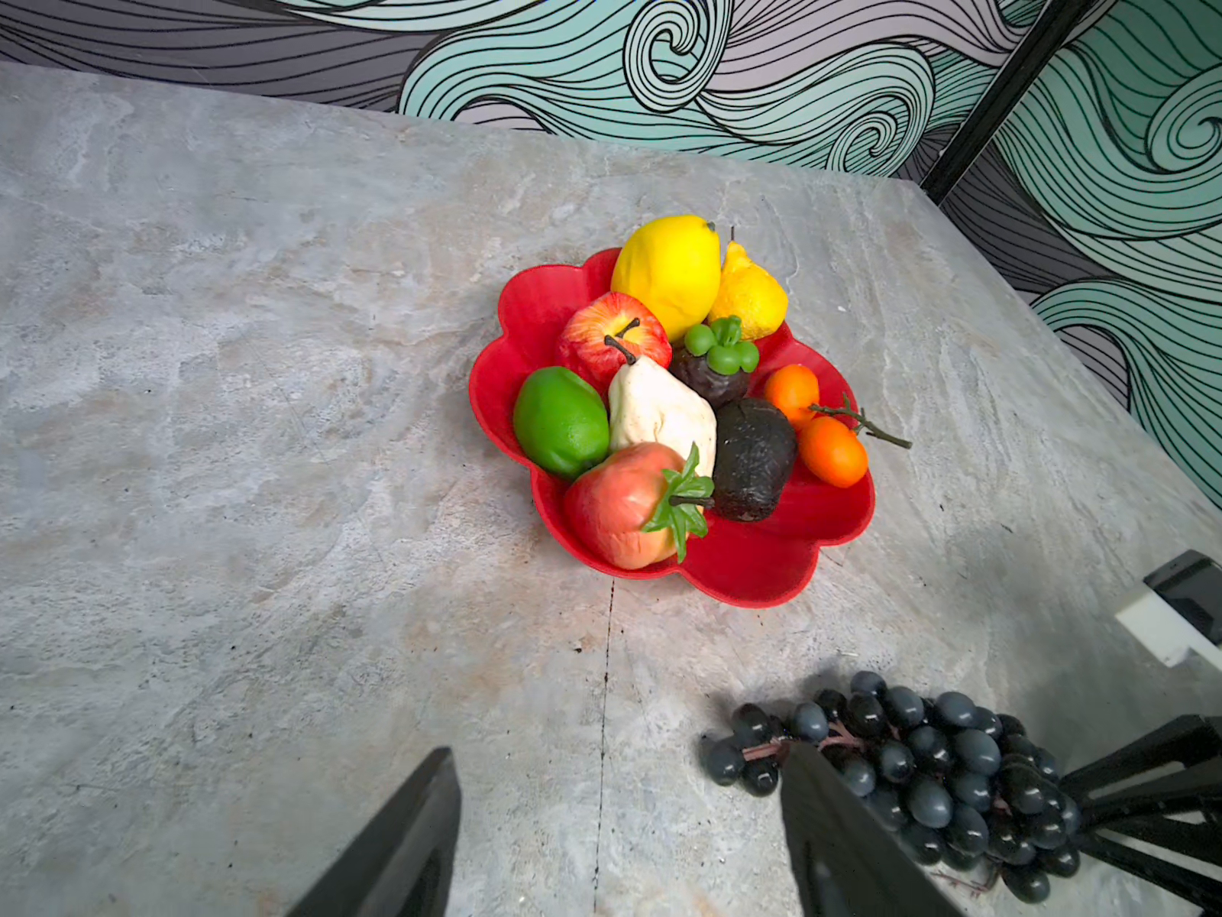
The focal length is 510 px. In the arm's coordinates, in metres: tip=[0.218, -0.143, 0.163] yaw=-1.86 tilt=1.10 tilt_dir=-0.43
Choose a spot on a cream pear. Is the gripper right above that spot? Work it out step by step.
Cream pear: at (660, 413)
Where the gripper would land: (517, 822)
Offset right in the image ≈ 0.049 m
Offset up in the image ≈ 0.168 m
Image right, in the arm's axes = (cos(yaw), sin(yaw)) = (cos(-1.86), sin(-1.86)) = (-0.285, -0.958)
Image up, in the arm's axes = (-sin(yaw), cos(yaw)) = (0.958, -0.285)
Move = offset right × image right + offset up × image up = 0.049 × (-0.285, -0.958) + 0.168 × (0.958, -0.285) = (0.147, -0.095) m
Goal = tip + move = (0.218, -0.143) + (0.147, -0.095) = (0.365, -0.238) m
Length of the move = √(0.147² + (-0.095)²) = 0.175 m
Lined up (within 0.02 m)? 0.175 ≥ 0.02, so no
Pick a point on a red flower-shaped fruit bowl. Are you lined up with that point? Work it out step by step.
Red flower-shaped fruit bowl: at (755, 571)
Where the gripper would land: (517, 822)
Offset right in the image ≈ 0.111 m
Offset up in the image ≈ 0.104 m
Image right, in the arm's axes = (cos(yaw), sin(yaw)) = (cos(-1.86), sin(-1.86)) = (-0.285, -0.958)
Image up, in the arm's axes = (-sin(yaw), cos(yaw)) = (0.958, -0.285)
Move = offset right × image right + offset up × image up = 0.111 × (-0.285, -0.958) + 0.104 × (0.958, -0.285) = (0.068, -0.136) m
Goal = tip + move = (0.218, -0.143) + (0.068, -0.136) = (0.286, -0.279) m
Length of the move = √(0.068² + (-0.136)²) = 0.152 m
Lined up (within 0.02 m)? 0.152 ≥ 0.02, so no
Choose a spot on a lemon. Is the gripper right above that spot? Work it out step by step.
Lemon: at (667, 266)
Where the gripper would land: (517, 822)
Offset right in the image ≈ 0.056 m
Offset up in the image ≈ 0.272 m
Image right, in the arm's axes = (cos(yaw), sin(yaw)) = (cos(-1.86), sin(-1.86)) = (-0.285, -0.958)
Image up, in the arm's axes = (-sin(yaw), cos(yaw)) = (0.958, -0.285)
Move = offset right × image right + offset up × image up = 0.056 × (-0.285, -0.958) + 0.272 × (0.958, -0.285) = (0.245, -0.131) m
Goal = tip + move = (0.218, -0.143) + (0.245, -0.131) = (0.463, -0.274) m
Length of the move = √(0.245² + (-0.131)²) = 0.278 m
Lined up (within 0.02 m)? 0.278 ≥ 0.02, so no
